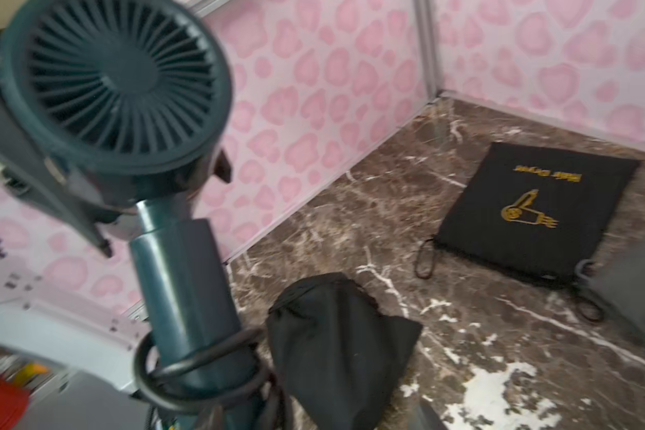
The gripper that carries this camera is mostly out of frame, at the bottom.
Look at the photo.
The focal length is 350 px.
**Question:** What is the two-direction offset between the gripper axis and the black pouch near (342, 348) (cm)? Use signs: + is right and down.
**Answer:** [3.3, 23.2]

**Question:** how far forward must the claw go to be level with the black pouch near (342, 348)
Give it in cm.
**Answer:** 25.4

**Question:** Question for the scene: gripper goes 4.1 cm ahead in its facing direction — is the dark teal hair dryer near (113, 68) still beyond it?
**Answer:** yes

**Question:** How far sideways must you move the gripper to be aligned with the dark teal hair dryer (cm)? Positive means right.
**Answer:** -6.7

